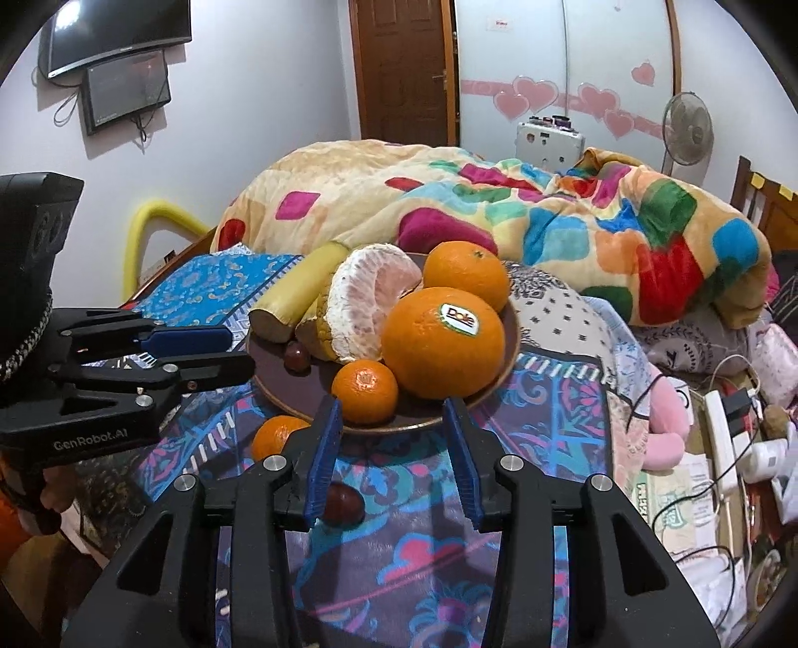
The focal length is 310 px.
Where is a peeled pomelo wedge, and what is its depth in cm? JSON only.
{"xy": [359, 304], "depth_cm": 18.0}
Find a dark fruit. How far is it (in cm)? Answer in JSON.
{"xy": [344, 504], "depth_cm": 12.2}
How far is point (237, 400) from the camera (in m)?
0.19
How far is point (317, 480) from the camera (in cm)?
7.4
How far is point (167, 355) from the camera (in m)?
0.14
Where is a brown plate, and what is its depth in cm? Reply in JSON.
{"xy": [280, 394], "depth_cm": 16.9}
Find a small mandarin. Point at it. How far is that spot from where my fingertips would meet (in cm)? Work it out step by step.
Where the fingertips would meet: pixel (392, 415), depth ≈ 12.9 cm
Small mandarin: pixel (365, 392), depth ≈ 14.4 cm
Ahead = object depth − fingertip depth = 14.4 − 12.9 = 1.5 cm
Right of the fingertips ≈ -1.3 cm
Down from the fingertips ≈ -0.7 cm
Total distance = √(ahead² + right² + down²) = √(1.5² + (-1.3)² + (-0.7)²) = 2.1 cm
